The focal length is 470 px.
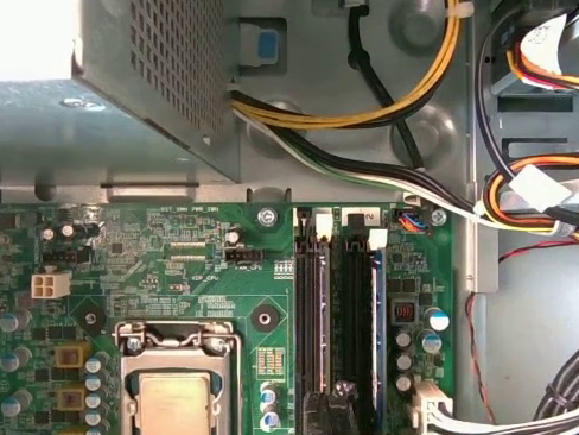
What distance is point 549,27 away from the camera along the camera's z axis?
0.462 feet

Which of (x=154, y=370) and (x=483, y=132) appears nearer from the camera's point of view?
(x=483, y=132)

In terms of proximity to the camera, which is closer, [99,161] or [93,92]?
[93,92]

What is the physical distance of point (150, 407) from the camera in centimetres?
19.5

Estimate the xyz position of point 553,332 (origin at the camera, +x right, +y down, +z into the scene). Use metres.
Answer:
(0.122, 0.053, 0.211)

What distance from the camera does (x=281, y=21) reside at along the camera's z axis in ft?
0.702

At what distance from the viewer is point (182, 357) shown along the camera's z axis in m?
0.196

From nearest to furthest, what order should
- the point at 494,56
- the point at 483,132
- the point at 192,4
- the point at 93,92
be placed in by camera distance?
the point at 93,92, the point at 192,4, the point at 483,132, the point at 494,56

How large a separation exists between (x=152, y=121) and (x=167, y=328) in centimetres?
12.9

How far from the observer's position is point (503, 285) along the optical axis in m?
0.211

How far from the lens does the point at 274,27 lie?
214mm

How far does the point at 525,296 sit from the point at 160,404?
16.8 cm

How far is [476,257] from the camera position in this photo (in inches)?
8.02

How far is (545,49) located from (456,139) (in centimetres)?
7.1

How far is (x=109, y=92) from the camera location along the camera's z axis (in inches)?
2.79

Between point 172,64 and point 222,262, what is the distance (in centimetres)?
10.9

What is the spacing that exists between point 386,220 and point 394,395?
7.1cm

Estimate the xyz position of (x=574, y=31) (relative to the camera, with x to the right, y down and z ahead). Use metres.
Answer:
(0.086, -0.056, 0.140)

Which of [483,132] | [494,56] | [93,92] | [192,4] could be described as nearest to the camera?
[93,92]

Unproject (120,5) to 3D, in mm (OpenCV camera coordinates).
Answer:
(-27, -33, 75)

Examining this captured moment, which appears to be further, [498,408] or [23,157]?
[498,408]

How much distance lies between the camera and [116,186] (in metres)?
0.208

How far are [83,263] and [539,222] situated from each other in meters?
0.186
